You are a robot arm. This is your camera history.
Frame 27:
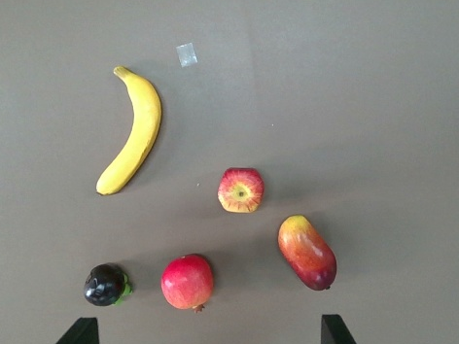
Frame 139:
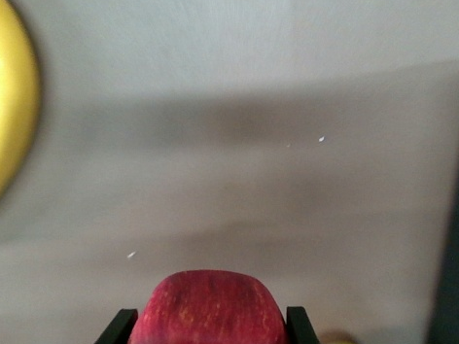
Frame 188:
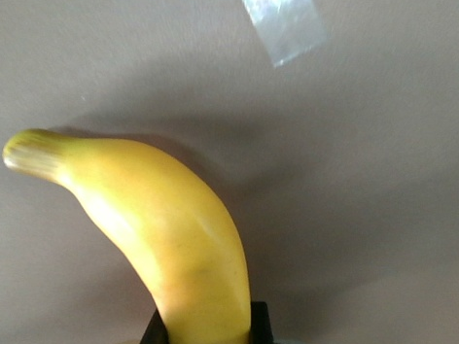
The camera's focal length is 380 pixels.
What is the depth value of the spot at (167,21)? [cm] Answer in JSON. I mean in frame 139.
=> {"answer_cm": 20.2}
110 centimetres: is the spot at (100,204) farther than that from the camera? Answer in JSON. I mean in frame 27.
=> {"answer": false}
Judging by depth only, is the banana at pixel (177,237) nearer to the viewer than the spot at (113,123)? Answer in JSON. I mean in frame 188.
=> {"answer": true}
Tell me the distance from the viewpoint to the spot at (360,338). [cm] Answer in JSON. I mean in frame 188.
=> {"answer_cm": 18.1}
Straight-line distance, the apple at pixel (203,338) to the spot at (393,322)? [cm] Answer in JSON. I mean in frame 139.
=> {"answer_cm": 19.4}
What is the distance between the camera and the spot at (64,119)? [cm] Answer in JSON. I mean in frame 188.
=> {"answer_cm": 15.1}
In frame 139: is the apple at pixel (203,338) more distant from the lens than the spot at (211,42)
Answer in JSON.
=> {"answer": false}
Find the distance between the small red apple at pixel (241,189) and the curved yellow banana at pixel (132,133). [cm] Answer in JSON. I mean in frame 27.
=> {"answer_cm": 17.5}
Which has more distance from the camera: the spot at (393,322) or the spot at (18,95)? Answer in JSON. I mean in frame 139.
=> {"answer": "spot at (393,322)"}
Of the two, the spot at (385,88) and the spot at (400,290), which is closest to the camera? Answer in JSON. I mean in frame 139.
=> {"answer": "spot at (385,88)"}
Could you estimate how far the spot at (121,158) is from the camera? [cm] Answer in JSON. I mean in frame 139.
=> {"answer_cm": 22.5}
